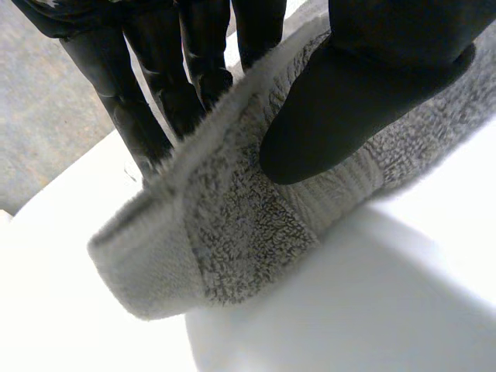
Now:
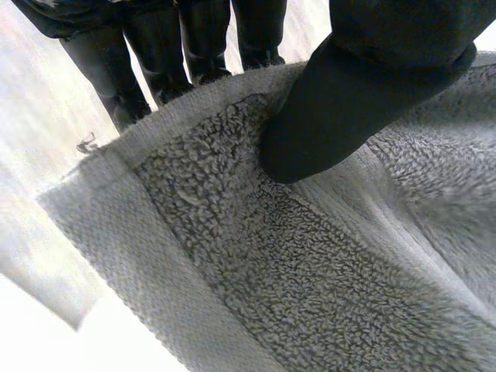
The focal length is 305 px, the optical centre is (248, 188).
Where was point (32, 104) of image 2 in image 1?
out of view
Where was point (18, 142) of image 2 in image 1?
out of view
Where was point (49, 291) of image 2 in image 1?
out of view
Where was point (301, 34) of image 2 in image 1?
out of view
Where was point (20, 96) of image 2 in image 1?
out of view
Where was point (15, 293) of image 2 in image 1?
out of view
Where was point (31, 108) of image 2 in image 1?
out of view
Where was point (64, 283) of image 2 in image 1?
out of view
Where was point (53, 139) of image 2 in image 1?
out of view
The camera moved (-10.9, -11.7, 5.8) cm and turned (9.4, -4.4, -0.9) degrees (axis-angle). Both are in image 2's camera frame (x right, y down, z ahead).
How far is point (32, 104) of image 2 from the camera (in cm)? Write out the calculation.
In image 1: out of view, so can't triangulate
Depth by eye ≈ 47.0 cm
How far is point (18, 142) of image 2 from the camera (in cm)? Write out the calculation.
In image 1: out of view, so can't triangulate
Depth by eye ≈ 47.2 cm
